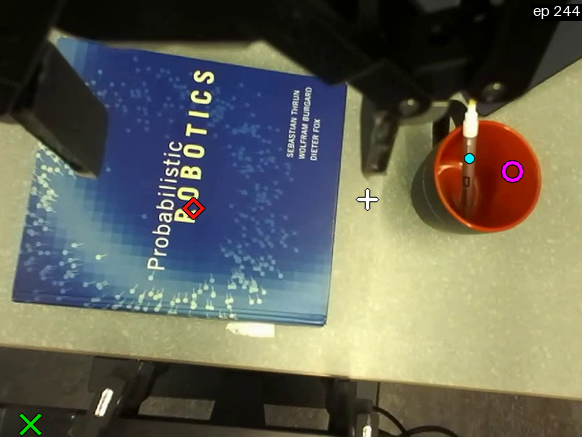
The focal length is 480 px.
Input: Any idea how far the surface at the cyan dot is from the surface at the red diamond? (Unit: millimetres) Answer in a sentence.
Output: The direct distance between the surface at the cyan dot and the surface at the red diamond works out to 222 mm.
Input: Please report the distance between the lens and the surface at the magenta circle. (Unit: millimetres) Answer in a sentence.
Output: From where the picture was taken, the surface at the magenta circle is about 396 mm away.
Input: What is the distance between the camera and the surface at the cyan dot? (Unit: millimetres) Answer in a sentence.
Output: The depth of the surface at the cyan dot is 377 mm.
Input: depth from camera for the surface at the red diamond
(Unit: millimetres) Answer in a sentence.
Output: From where the picture was taken, the surface at the red diamond is about 390 mm away.
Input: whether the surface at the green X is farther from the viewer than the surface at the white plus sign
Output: no
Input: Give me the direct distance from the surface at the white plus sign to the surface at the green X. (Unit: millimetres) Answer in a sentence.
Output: The real-world distance between the surface at the white plus sign and the surface at the green X is approximately 318 mm.
